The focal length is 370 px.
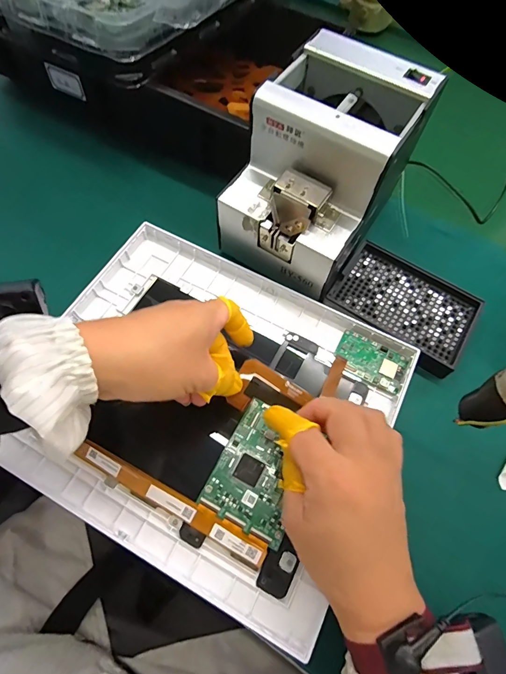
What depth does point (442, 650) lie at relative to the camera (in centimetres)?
19.9

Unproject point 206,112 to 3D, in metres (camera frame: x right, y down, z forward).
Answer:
(-0.049, -0.237, 0.386)

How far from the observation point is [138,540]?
0.892 ft

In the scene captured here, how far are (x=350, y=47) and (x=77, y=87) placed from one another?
1.089 feet

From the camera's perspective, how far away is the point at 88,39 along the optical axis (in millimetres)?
364

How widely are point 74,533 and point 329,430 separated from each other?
0.38 metres

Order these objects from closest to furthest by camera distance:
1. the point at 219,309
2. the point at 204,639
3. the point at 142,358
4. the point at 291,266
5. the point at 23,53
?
the point at 142,358, the point at 219,309, the point at 291,266, the point at 204,639, the point at 23,53

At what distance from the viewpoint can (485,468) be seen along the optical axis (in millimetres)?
325

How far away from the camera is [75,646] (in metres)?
0.33

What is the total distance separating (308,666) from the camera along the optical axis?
0.23 meters

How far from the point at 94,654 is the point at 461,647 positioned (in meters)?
0.30

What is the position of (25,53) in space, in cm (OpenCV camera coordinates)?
(-27.5, -34.3, 44.1)

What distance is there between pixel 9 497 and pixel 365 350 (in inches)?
28.99

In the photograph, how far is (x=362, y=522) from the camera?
213 millimetres

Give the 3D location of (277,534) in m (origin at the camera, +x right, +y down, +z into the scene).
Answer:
(0.018, 0.147, 0.273)

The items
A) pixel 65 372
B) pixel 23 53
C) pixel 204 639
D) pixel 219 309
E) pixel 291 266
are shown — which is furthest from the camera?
pixel 23 53

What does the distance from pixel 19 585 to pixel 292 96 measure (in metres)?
0.56

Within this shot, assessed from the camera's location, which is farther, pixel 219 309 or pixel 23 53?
pixel 23 53

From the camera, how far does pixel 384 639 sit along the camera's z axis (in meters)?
0.20

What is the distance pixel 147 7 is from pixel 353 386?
0.42 metres

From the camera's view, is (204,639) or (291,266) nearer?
(291,266)

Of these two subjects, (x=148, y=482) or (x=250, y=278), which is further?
(x=250, y=278)

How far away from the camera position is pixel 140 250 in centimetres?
38.7
